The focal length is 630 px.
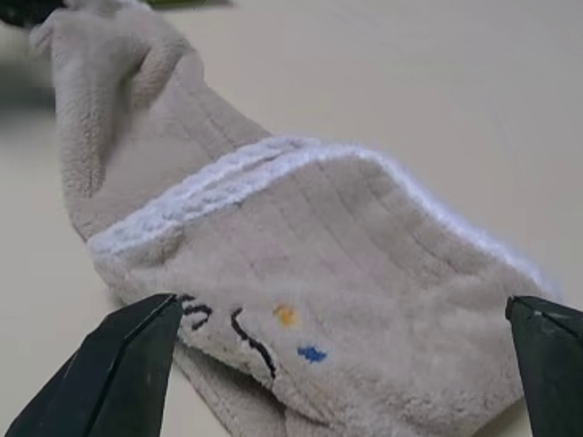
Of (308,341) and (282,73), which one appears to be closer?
(308,341)

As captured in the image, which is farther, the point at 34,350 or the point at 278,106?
the point at 278,106

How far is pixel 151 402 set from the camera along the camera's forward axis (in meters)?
0.10

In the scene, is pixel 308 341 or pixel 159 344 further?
pixel 308 341

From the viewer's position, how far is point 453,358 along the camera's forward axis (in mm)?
186

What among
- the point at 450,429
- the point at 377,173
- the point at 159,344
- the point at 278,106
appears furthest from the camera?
the point at 278,106

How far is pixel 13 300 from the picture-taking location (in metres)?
0.22

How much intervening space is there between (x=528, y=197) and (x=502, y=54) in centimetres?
20.5

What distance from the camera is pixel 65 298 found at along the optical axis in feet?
0.74

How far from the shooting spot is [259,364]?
0.579ft

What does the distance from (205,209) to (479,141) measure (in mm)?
197

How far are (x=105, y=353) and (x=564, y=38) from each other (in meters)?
0.54

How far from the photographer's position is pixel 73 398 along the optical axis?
0.274ft

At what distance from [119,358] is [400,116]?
1.007 ft

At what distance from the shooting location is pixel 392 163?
9.66 inches

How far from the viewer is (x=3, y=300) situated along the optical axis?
0.22 metres

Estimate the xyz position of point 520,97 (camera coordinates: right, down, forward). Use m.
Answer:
(0.150, -0.079, 0.419)

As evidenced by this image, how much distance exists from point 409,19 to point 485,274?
37.3cm

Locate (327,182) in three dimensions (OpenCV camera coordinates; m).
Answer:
(0.013, -0.013, 0.239)

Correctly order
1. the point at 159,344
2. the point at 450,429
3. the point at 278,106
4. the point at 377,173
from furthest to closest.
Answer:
the point at 278,106, the point at 377,173, the point at 450,429, the point at 159,344

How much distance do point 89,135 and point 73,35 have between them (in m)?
0.06

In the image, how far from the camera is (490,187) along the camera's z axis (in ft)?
1.05

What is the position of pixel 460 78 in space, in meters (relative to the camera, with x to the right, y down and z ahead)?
(0.114, -0.095, 0.434)
